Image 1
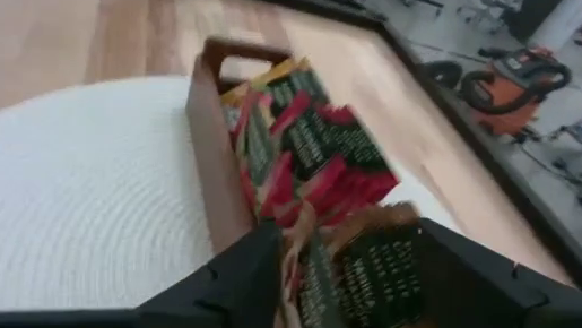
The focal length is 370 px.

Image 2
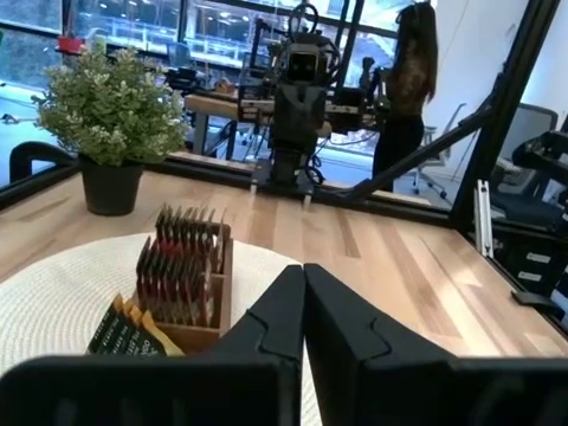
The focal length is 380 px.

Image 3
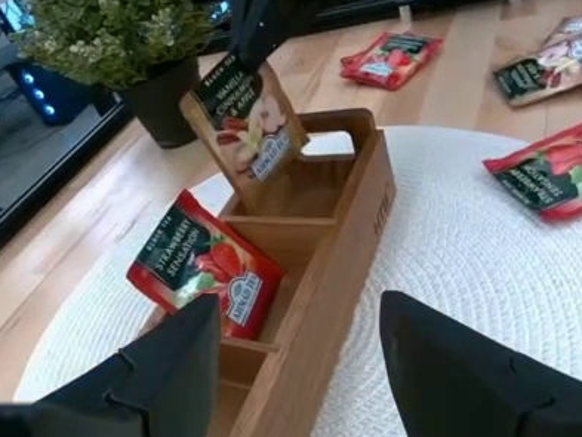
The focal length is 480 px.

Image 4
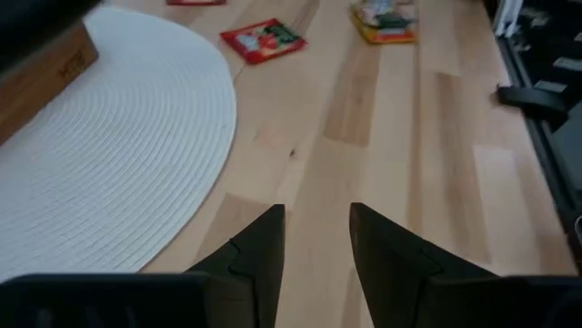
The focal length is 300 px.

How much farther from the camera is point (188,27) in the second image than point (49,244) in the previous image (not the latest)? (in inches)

114

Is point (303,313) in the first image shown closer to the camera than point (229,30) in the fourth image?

Yes.

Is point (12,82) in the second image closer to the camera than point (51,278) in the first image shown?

No.

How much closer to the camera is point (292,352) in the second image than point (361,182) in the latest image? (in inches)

6

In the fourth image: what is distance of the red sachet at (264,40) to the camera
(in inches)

13

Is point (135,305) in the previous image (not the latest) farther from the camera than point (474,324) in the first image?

Yes.

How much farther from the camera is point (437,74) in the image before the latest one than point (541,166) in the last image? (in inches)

8

